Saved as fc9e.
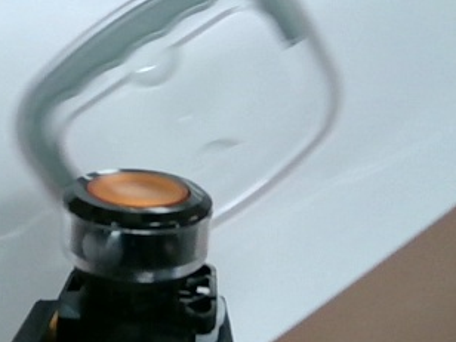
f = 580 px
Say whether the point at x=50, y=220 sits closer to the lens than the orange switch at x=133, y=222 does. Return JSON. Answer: {"value": false}
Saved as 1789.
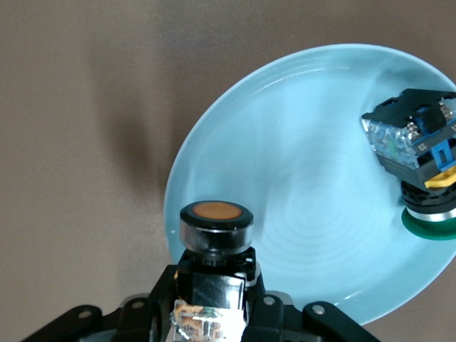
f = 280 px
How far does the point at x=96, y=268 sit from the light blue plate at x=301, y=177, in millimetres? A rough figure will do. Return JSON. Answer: {"value_mm": 141}
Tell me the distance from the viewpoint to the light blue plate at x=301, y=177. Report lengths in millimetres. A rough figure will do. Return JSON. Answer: {"value_mm": 166}
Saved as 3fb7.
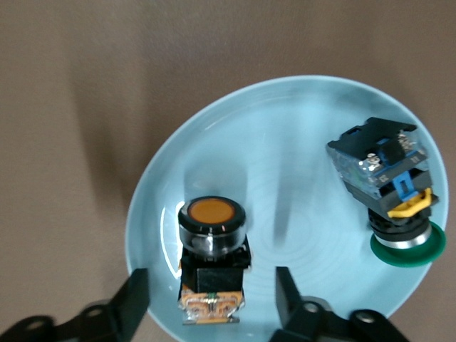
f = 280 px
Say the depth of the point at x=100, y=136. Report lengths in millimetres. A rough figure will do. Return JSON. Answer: {"value_mm": 141}
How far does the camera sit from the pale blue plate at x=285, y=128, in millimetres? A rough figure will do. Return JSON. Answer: {"value_mm": 149}
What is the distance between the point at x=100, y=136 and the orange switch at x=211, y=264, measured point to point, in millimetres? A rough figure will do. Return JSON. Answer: {"value_mm": 86}
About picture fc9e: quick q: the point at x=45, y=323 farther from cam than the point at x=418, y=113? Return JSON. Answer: {"value": false}
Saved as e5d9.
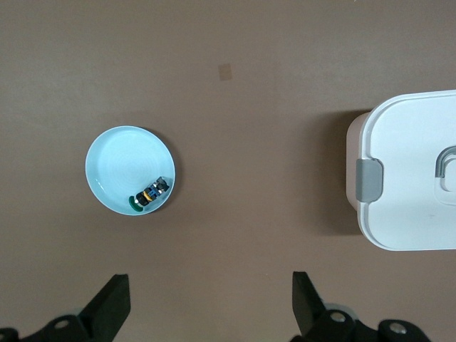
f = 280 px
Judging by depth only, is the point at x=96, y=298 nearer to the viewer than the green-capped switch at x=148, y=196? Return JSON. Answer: {"value": true}
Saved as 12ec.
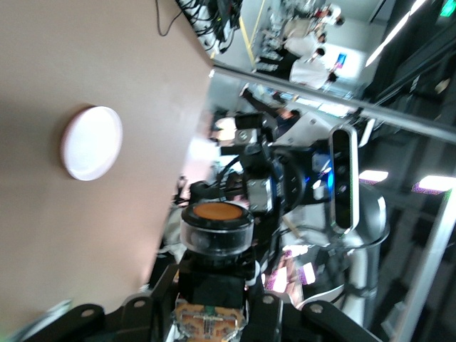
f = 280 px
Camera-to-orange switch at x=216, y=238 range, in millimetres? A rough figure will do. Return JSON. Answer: {"value_mm": 120}
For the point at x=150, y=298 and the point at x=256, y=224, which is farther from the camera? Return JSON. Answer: {"value": "point at x=256, y=224"}
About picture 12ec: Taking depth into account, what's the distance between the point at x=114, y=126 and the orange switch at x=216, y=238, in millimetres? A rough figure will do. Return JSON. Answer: {"value_mm": 693}
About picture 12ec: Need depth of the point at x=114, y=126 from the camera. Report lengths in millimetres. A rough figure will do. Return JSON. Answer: {"value_mm": 725}
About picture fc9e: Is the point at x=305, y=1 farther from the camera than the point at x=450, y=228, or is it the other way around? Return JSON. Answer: {"value": "point at x=450, y=228"}
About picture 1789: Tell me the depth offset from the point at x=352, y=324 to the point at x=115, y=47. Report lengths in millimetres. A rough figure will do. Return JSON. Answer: {"value_mm": 37}
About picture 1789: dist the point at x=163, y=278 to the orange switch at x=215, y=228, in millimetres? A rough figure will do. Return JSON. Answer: {"value_mm": 42}
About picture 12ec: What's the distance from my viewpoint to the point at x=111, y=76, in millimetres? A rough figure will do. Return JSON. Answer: {"value_mm": 670}
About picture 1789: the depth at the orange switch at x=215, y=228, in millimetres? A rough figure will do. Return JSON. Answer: {"value_mm": 128}
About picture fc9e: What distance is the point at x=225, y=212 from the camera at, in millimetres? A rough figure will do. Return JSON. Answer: {"value_mm": 256}
